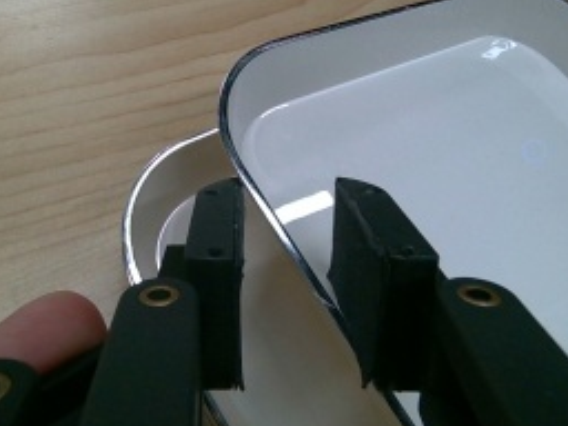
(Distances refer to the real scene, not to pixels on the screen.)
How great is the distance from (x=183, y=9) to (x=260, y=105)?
2.91 inches

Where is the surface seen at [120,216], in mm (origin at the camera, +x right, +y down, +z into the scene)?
(-48, 1, 140)

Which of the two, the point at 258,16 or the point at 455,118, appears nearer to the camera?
the point at 455,118

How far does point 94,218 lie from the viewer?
0.137 metres

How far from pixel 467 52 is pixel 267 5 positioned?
0.275 ft

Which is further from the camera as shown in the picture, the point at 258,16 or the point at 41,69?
the point at 258,16

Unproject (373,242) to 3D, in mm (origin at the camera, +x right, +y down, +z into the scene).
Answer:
(14, 5, 79)

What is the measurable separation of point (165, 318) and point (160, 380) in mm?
11

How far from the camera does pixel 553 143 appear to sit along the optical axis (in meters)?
0.169

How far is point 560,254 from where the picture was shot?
145 mm

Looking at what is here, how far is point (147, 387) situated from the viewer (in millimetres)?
54

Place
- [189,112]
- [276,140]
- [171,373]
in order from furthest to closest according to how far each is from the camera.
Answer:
[189,112] > [276,140] > [171,373]

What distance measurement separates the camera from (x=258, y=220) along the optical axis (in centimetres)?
10.3

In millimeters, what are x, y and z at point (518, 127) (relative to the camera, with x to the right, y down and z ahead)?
(80, -29, 170)

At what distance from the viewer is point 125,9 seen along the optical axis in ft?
0.594

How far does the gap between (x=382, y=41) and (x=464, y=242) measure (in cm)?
7.4

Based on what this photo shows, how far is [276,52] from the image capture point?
137mm

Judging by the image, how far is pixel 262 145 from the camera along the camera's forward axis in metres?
0.138

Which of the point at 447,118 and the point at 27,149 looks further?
the point at 447,118

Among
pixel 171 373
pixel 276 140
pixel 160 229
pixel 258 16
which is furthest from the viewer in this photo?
pixel 258 16

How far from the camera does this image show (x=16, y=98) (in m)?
0.149

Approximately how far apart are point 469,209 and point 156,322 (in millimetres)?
109

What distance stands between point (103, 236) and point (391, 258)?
0.091 meters
